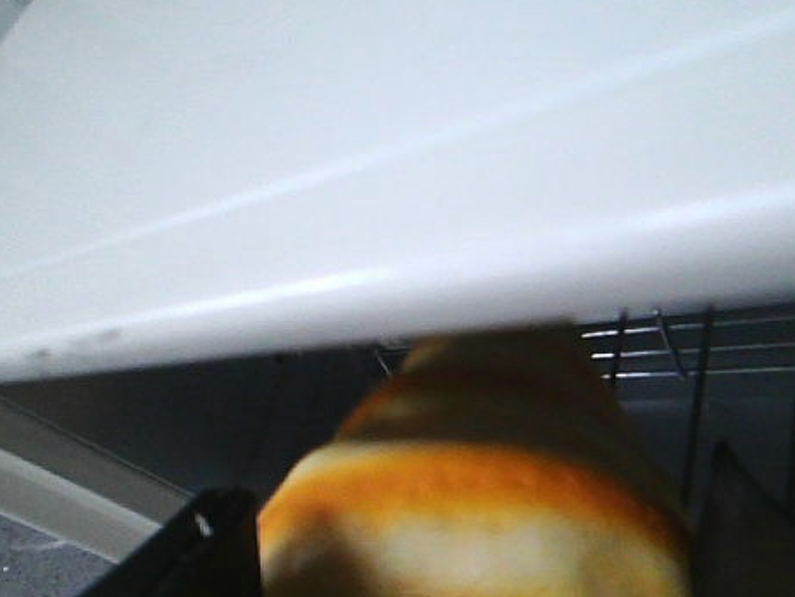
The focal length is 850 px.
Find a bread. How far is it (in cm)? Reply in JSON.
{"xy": [475, 558], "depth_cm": 10.4}
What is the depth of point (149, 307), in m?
0.083
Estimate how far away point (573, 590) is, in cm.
10.3
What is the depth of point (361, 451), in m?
0.119
